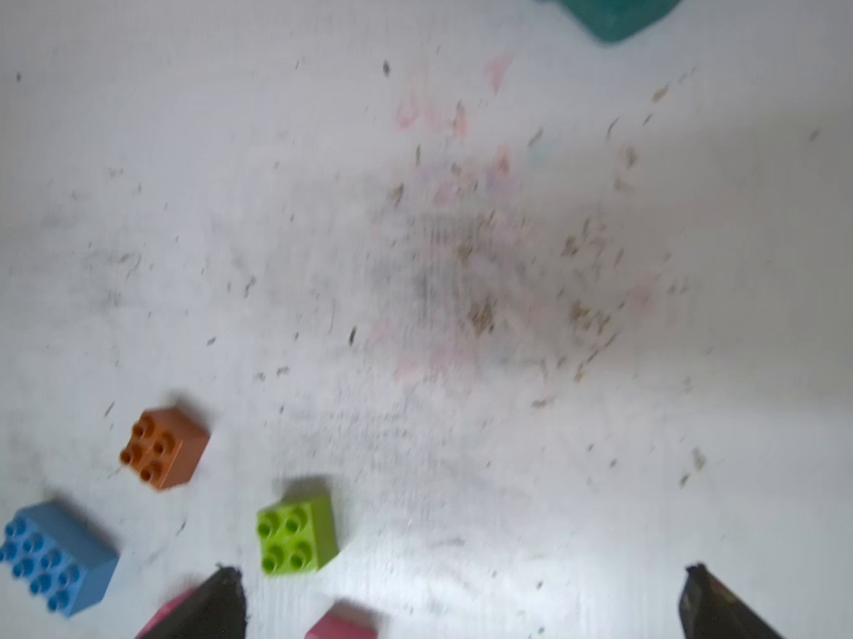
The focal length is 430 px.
[request] If the robot must leave behind whichever item appears nearer the bottom of the photo, which of the orange brick at pixel (167, 444) or the long blue brick at pixel (53, 552) does it take?
[reply] the orange brick
[request] If the wrist camera were aimed at the lime green lego block at pixel (298, 542), which way should it pan to aim at the long blue brick at pixel (53, 552), left or right?
[reply] left
[request] After a horizontal flip of the picture, which one should I tell a viewer is the rightmost, the orange brick at pixel (167, 444) or the lime green lego block at pixel (298, 542)?
[reply] the orange brick
